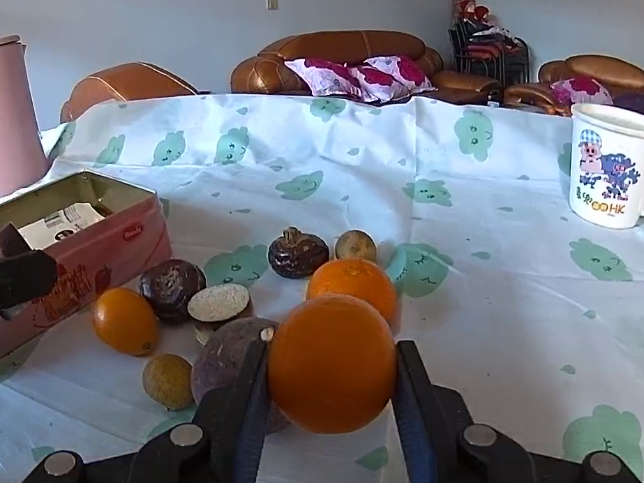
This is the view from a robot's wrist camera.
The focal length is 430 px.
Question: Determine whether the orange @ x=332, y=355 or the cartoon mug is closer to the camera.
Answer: The orange

